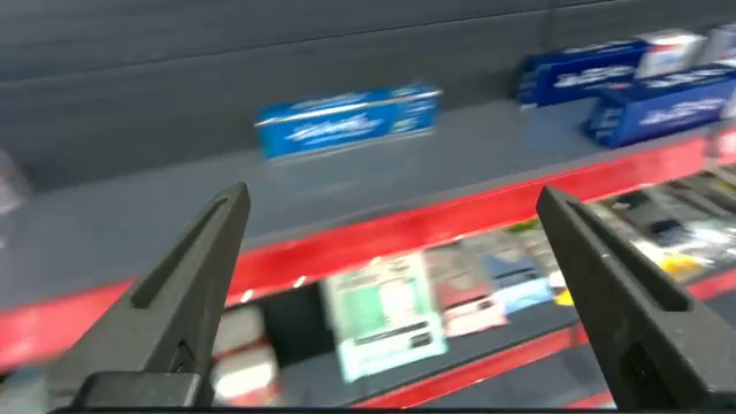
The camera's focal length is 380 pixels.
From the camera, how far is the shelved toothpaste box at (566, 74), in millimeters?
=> 446 millimeters
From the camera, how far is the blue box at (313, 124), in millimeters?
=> 392 millimeters
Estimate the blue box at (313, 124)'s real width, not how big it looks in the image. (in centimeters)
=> 5.2 centimeters
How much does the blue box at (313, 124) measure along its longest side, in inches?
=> 7.6 inches
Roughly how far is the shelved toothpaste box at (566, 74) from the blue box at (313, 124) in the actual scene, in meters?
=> 0.304 meters
